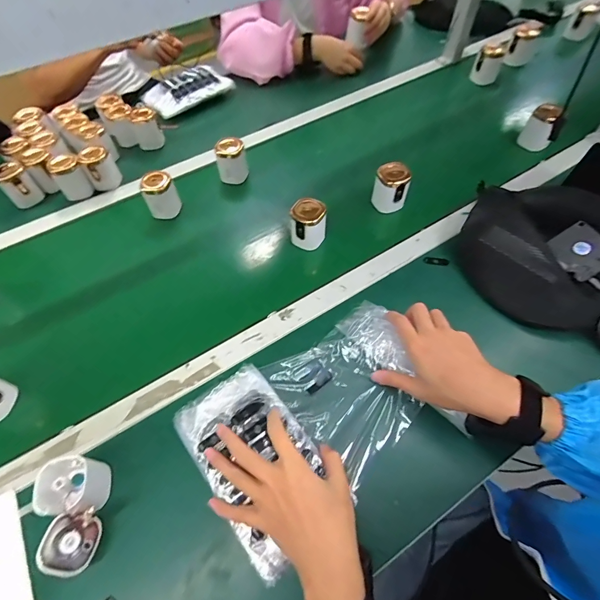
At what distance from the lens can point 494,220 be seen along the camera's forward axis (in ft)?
1.92

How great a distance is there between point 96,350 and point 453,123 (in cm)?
94.0

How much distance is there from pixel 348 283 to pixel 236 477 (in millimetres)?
338

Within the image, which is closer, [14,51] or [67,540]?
[14,51]

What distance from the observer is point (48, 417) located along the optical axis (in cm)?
55.8

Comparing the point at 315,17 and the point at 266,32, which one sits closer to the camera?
the point at 266,32

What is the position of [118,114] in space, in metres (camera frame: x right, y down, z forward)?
(-0.403, -0.412, 0.762)

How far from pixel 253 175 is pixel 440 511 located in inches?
26.26

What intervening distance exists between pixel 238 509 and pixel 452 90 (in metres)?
1.00

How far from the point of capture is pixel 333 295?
1.910 ft

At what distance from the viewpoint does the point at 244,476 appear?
0.39 meters

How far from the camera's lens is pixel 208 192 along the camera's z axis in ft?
2.37

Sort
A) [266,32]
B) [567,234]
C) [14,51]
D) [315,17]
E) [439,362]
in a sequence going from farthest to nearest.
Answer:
[315,17] → [266,32] → [567,234] → [439,362] → [14,51]

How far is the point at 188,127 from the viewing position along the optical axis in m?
0.88

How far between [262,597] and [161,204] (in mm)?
616

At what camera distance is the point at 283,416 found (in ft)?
1.46

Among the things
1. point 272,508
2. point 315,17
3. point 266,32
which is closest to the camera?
point 272,508

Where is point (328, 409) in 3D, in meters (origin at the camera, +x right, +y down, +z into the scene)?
(0.038, 0.147, 0.478)

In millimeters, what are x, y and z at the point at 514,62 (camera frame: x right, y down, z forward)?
(575, -639, 956)

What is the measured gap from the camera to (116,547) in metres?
0.40

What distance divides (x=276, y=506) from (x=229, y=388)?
162 mm

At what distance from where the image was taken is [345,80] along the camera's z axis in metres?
0.99
